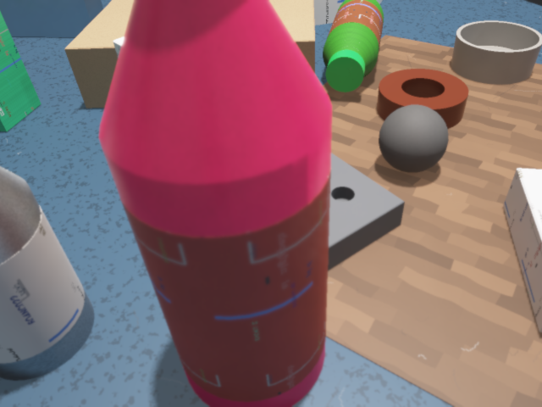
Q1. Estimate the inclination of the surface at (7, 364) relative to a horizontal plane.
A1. 89 deg

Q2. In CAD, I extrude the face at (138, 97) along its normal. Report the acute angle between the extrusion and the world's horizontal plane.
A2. 29 deg

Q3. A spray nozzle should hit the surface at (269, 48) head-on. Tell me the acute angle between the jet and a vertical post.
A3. 61 deg

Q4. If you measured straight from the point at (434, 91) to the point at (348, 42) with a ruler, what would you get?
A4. 0.078 metres

